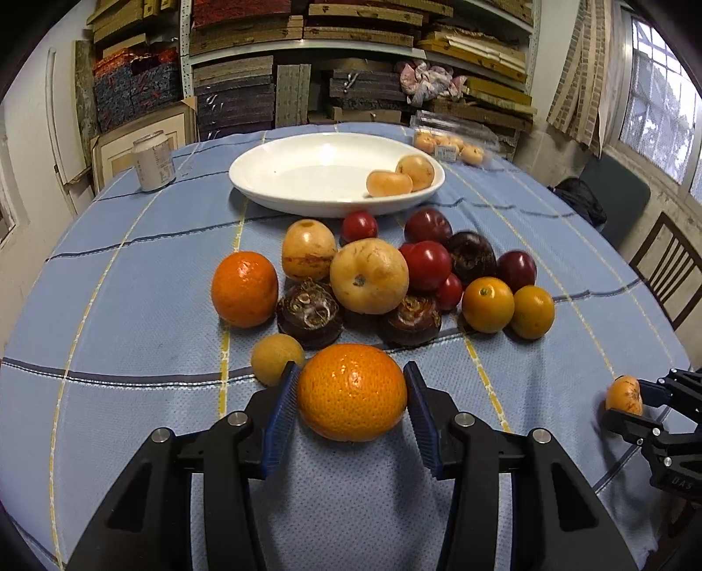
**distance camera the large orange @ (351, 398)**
9.4 centimetres

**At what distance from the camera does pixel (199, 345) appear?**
15.5 centimetres

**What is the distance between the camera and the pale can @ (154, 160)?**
28.3 centimetres

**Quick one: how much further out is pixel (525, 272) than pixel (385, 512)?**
8.0 centimetres

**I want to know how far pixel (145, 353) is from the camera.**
14.4 centimetres

